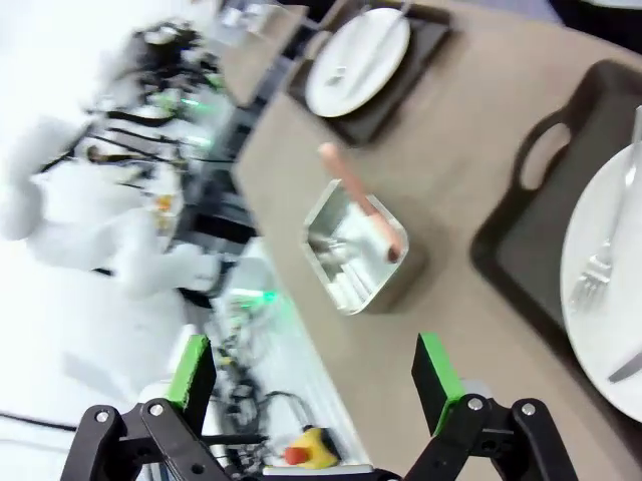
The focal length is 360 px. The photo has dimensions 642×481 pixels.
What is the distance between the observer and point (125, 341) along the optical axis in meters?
2.38

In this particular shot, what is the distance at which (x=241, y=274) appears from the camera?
0.92 meters

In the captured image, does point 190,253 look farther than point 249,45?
No

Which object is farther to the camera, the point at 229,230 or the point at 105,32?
the point at 105,32

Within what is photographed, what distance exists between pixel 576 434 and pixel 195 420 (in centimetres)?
32.5

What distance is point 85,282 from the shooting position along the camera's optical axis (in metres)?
2.42

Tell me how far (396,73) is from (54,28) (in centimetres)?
409.0

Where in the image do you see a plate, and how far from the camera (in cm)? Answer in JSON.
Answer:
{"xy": [615, 284], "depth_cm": 25.1}

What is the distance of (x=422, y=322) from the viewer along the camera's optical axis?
0.41 m

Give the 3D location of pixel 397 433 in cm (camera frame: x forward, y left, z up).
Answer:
(39.4, -9.1, -22.4)

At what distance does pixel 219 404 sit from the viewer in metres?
1.01

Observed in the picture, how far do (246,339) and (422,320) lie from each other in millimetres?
678

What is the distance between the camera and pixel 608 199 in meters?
0.26

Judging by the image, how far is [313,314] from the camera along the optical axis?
1.876 feet

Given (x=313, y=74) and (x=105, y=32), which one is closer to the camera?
(x=313, y=74)

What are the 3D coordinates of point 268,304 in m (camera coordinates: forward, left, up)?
(0.943, 0.141, -0.148)

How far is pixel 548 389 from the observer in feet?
0.91

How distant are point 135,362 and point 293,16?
242.8 cm

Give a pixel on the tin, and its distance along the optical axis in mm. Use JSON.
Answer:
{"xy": [351, 246], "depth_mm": 544}
